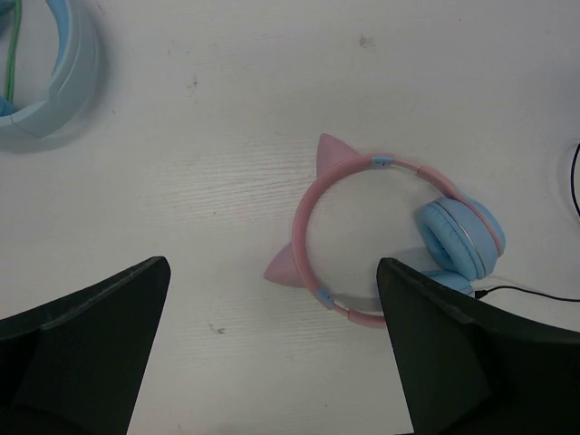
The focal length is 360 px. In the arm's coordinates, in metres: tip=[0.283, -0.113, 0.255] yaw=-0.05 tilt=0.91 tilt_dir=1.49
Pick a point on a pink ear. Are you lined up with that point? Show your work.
Pink ear: pixel (281, 272)
Spot straight below the gripper: (274, 243)
Gap right in the picture: about 0.008 m
Gap up in the picture: about -0.031 m
Picture right, in the arm's axes = (cos(yaw), sin(yaw)) = (cos(-0.05), sin(-0.05)) = (0.999, -0.050)
Picture up, in the arm's axes = (-sin(yaw), cos(yaw)) = (0.050, 0.999)
Move = gap right * picture right + gap up * picture up = 0.008 * (0.999, -0.050) + (-0.031) * (0.050, 0.999) = (0.006, -0.031) m
Goal = tip + move = (0.283, -0.113) + (0.006, -0.031) = (0.289, -0.144) m
Distance to move = sqrt(0.006^2 + (-0.031)^2) = 0.032 m
Lined up (within 0.02 m)? 0.032 >= 0.02, so no
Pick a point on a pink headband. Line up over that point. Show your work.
Pink headband: pixel (339, 160)
Spot straight below the gripper: (274, 243)
Gap right in the picture: about 0.071 m
Gap up in the picture: about 0.092 m
Picture right, in the arm's axes = (cos(yaw), sin(yaw)) = (cos(-0.05), sin(-0.05)) = (0.999, -0.050)
Picture up, in the arm's axes = (-sin(yaw), cos(yaw)) = (0.050, 0.999)
Move = gap right * picture right + gap up * picture up = 0.071 * (0.999, -0.050) + 0.092 * (0.050, 0.999) = (0.076, 0.088) m
Goal = tip + move = (0.283, -0.113) + (0.076, 0.088) = (0.359, -0.025) m
Distance to move = sqrt(0.076^2 + 0.088^2) = 0.116 m
Lined up already (within 0.02 m)? 0.116 >= 0.02, so no
